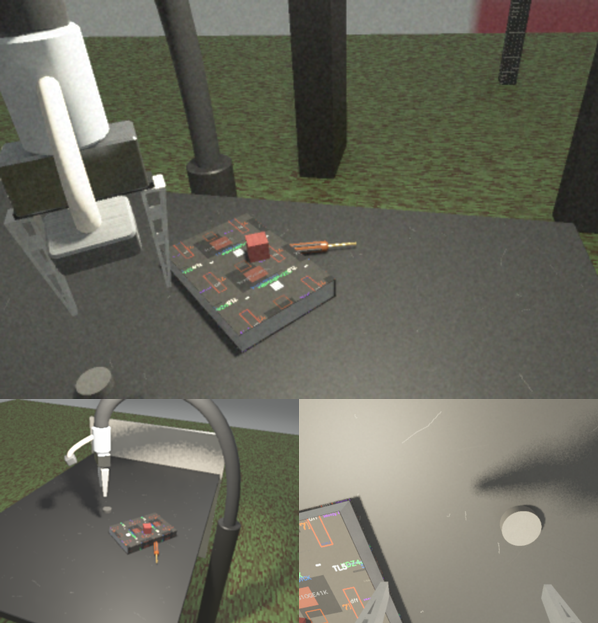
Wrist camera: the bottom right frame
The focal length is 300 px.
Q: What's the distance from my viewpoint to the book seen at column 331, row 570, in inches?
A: Its depth is about 10.4 inches.
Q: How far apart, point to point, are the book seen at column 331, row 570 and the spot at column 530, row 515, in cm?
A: Roughly 18.4 centimeters.
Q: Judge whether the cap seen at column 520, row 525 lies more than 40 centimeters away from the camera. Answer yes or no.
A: no
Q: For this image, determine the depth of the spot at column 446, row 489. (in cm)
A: Maybe 26.3 centimeters.
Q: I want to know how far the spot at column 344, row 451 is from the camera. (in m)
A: The camera is 0.250 meters from the spot at column 344, row 451.
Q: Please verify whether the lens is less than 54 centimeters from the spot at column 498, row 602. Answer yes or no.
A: yes
